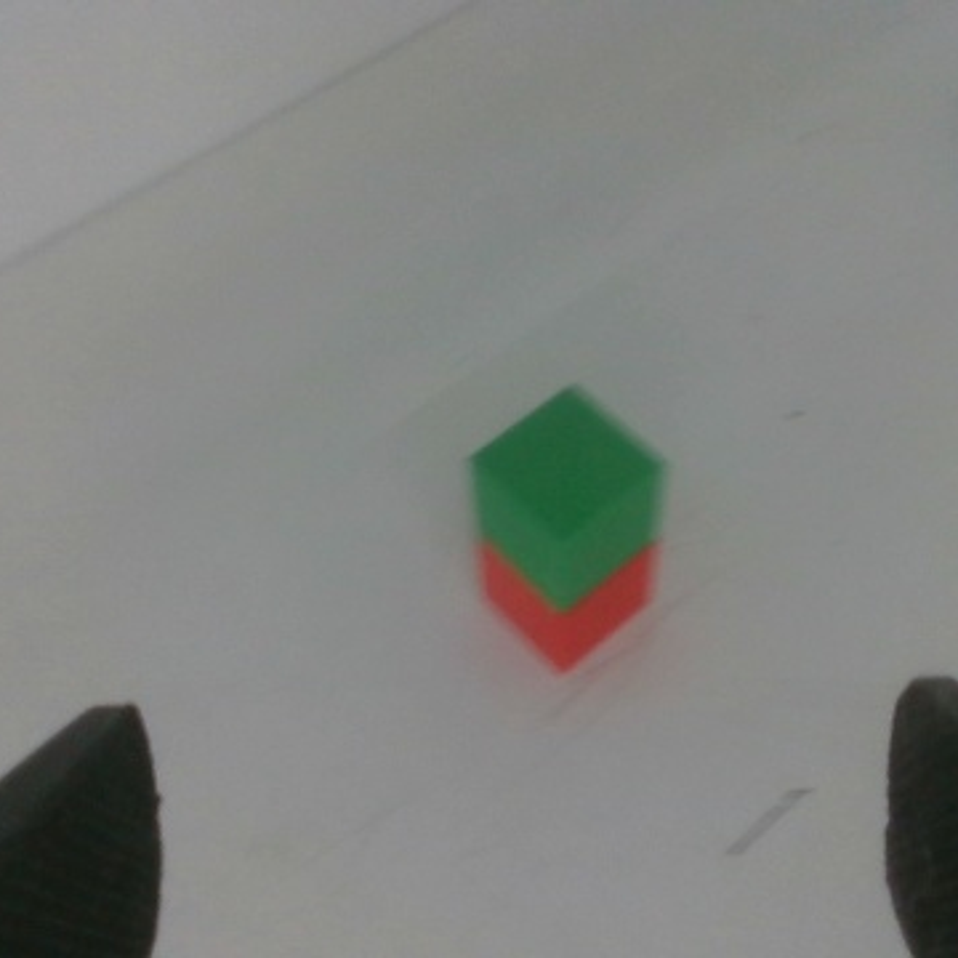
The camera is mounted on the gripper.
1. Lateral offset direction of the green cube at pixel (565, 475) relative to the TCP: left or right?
right
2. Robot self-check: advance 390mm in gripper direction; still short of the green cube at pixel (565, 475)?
no
